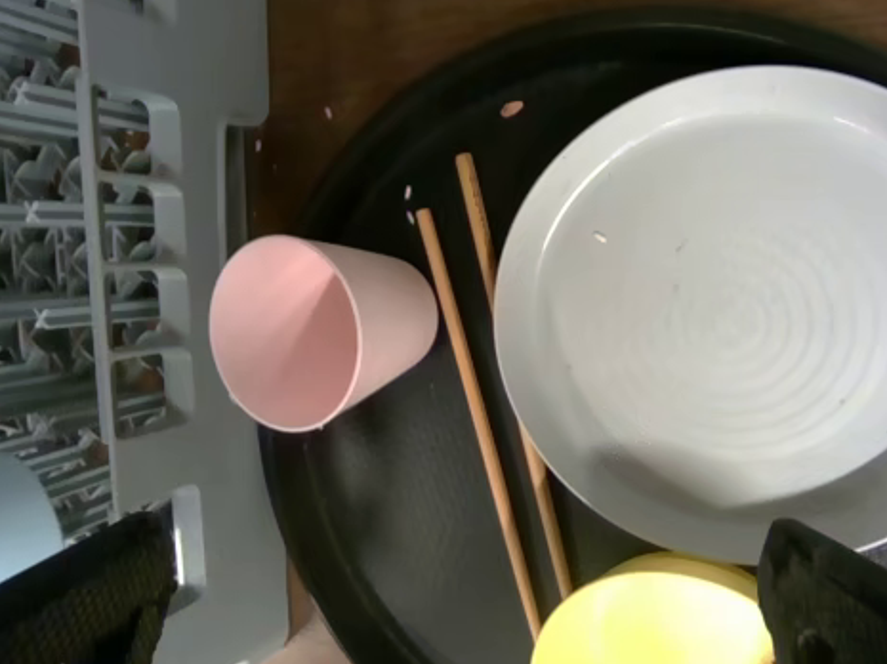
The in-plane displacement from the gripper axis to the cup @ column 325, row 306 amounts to 0.064m to the left and 0.041m down.
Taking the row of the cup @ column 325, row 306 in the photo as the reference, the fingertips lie below it.
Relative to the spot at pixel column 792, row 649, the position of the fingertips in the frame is higher.
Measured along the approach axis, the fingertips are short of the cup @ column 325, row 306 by 0.189m.
